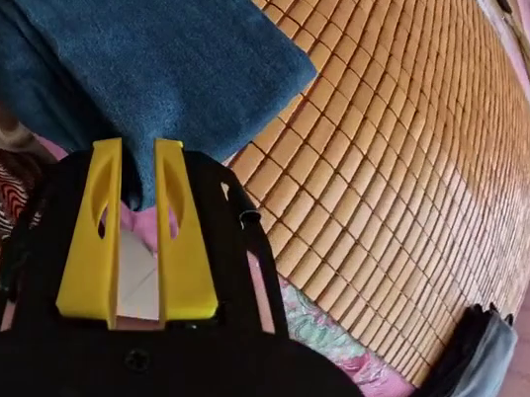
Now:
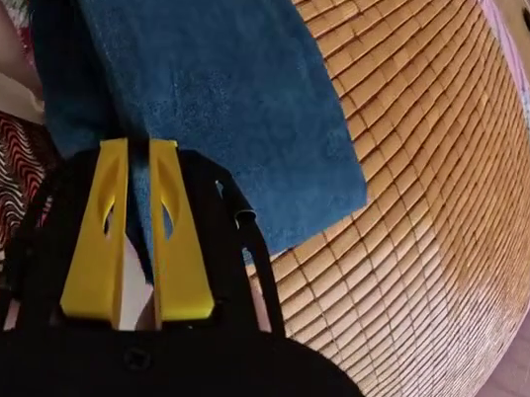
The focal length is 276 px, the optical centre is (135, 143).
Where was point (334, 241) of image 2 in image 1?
[310, 136]
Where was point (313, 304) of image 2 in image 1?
[317, 207]
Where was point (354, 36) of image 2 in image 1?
out of view
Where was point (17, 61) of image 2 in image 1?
out of view
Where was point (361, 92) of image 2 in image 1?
out of view
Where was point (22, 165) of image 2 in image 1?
out of view
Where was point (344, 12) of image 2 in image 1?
out of view
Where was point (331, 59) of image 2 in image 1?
out of view
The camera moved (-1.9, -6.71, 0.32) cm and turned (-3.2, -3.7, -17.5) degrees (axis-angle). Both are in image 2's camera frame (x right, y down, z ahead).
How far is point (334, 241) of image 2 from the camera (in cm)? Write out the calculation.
In image 1: (310, 136)
Lens distortion: too large to triangulate
Depth ≈ 23.8 cm
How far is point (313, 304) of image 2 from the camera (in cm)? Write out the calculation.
In image 1: (317, 207)
Lens distortion: too large to triangulate
Depth ≈ 23.1 cm
